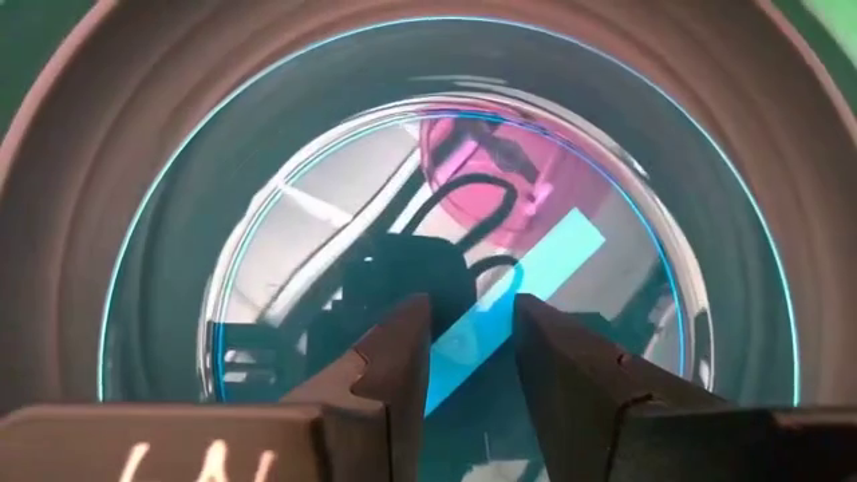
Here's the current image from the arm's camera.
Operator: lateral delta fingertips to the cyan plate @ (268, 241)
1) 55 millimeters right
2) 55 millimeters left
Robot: 2)
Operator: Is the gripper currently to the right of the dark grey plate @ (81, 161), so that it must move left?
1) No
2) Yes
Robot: 2)
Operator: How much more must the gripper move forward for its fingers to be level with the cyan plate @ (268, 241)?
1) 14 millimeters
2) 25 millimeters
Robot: 1)
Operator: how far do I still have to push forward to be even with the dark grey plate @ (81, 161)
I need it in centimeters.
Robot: 1.1 centimeters
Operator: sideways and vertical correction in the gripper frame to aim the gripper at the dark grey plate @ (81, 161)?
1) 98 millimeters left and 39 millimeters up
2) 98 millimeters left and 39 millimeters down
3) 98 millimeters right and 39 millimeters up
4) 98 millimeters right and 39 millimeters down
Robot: 1)
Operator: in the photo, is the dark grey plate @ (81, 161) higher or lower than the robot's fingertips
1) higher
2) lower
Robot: 1)
